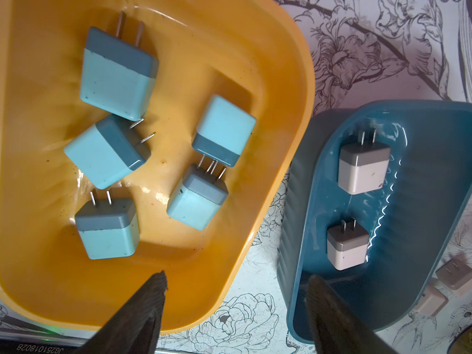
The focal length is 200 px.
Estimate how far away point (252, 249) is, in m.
0.248
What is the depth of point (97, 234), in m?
0.171
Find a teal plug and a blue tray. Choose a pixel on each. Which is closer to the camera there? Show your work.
Teal plug: pixel (106, 221), depth ≈ 16.9 cm
Blue tray: pixel (436, 134), depth ≈ 19.7 cm
Compare the depths: 16.9 < 19.7
Closer to the camera: teal plug
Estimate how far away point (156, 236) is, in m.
0.214
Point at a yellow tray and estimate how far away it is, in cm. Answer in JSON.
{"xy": [230, 48], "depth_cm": 16.5}
